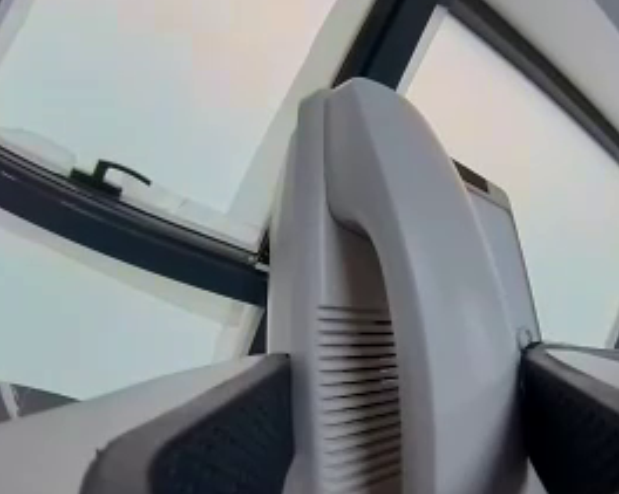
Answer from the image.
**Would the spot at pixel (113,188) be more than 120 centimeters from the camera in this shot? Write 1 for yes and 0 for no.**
0

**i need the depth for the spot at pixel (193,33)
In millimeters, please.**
693 millimeters

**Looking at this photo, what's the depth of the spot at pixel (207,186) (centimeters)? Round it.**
80 centimeters

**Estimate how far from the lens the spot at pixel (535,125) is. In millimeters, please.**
930 millimeters

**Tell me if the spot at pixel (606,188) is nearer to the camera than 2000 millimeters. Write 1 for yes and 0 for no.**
1

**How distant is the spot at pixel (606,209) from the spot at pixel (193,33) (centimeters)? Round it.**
154 centimeters

